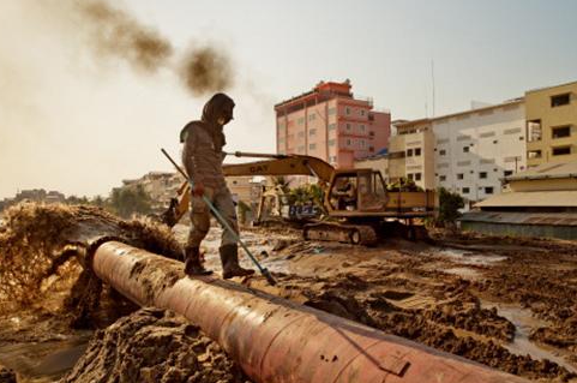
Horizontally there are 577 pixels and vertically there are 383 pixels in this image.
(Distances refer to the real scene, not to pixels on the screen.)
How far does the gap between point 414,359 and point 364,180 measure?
541 inches

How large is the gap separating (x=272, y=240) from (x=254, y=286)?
16.0 meters

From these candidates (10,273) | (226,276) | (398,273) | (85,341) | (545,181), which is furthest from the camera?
(545,181)

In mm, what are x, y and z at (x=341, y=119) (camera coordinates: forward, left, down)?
(56241, -6285, -8639)

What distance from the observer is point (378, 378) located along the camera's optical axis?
6.68 ft

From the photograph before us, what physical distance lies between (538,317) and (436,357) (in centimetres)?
609

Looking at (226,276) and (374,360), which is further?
(226,276)

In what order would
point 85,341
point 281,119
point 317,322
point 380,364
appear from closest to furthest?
point 380,364 → point 317,322 → point 85,341 → point 281,119

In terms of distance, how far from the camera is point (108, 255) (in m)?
6.48

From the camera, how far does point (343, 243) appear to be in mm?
15576

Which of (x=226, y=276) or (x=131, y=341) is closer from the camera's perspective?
(x=131, y=341)

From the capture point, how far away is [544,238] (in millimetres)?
19005

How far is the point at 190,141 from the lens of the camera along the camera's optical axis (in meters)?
4.68

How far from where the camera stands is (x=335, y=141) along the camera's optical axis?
56.4 m

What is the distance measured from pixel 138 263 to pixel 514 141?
4161 cm

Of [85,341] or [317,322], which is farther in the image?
[85,341]

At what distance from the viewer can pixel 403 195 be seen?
15741 millimetres

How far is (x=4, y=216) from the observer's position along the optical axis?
7.83m

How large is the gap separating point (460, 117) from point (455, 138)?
205 cm

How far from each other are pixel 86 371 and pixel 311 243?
42.3 feet

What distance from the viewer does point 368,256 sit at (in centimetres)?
1350

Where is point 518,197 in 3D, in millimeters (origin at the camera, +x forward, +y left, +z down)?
(23654, -11368, 311)

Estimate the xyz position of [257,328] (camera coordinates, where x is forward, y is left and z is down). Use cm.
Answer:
(291, 20, 87)
